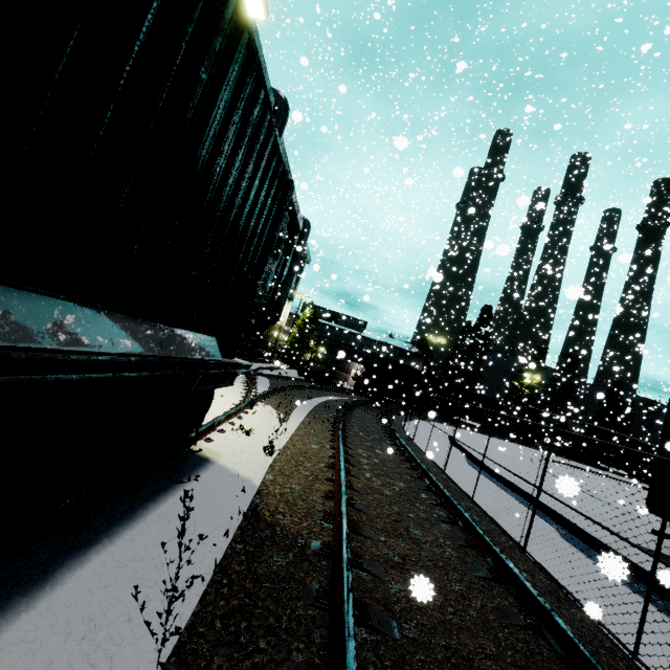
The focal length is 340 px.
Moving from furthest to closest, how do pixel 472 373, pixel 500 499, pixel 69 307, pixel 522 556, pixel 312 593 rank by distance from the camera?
pixel 472 373 > pixel 500 499 > pixel 522 556 > pixel 312 593 > pixel 69 307

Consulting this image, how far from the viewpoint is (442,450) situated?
14.3 m

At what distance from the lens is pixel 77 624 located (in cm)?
184

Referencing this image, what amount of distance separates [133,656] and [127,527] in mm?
1074

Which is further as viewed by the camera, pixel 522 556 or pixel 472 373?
pixel 472 373

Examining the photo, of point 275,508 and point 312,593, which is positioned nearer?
point 312,593

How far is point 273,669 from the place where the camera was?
6.48 ft

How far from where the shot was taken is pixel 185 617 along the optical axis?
2.22 meters

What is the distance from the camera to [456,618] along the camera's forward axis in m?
3.03

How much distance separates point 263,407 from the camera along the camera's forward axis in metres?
9.74

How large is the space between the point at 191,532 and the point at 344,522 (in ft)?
5.15

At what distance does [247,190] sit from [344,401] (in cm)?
1798

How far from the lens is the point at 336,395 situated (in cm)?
2414

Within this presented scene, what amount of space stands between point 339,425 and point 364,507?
5.00 m

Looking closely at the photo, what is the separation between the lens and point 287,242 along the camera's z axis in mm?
36625

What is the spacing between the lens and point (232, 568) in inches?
111

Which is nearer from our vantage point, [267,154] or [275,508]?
[267,154]

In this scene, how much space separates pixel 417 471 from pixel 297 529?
525 cm

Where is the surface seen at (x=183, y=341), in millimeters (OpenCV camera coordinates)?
(-1319, 59, 2922)

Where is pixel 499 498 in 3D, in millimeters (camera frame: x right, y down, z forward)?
(4399, 4371, 8938)

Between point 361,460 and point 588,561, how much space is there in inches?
210

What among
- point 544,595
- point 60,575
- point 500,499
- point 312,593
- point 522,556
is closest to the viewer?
point 60,575

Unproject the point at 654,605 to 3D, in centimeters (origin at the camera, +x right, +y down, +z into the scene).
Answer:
(576, 488, 604)
